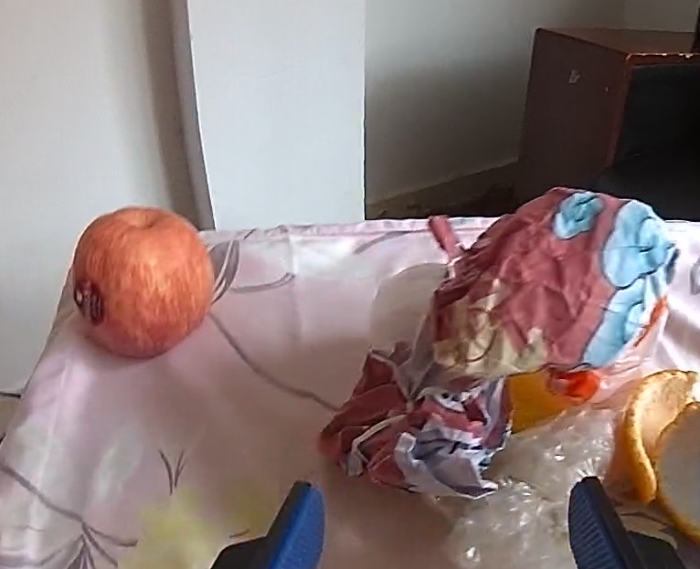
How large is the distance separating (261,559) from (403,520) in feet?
0.47

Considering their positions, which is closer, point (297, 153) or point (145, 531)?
point (145, 531)

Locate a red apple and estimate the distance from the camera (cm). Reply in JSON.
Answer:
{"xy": [144, 278], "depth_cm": 27.4}

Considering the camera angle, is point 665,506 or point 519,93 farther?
point 519,93

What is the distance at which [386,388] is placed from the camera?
217 mm

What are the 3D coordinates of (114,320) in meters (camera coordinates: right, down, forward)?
(-0.124, 0.015, 0.276)

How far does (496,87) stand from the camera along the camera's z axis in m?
1.33

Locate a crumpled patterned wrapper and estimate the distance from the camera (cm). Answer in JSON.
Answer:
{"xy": [528, 315], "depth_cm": 19.0}

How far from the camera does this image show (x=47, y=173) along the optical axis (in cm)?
75.9

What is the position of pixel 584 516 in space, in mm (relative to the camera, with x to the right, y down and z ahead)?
(46, 46, 98)

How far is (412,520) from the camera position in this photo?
8.49 inches

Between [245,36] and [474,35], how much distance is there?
0.69 m

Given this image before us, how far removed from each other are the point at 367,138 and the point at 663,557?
1200 mm

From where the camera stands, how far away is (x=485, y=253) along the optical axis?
0.666ft

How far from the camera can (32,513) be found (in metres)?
0.22

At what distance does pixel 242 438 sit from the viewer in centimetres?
25.5

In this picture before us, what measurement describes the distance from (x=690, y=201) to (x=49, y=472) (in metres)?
0.85

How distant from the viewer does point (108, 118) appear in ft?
2.54

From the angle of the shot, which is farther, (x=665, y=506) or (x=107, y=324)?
(x=107, y=324)

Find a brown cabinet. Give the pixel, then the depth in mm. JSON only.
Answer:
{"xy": [582, 95], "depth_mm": 799}
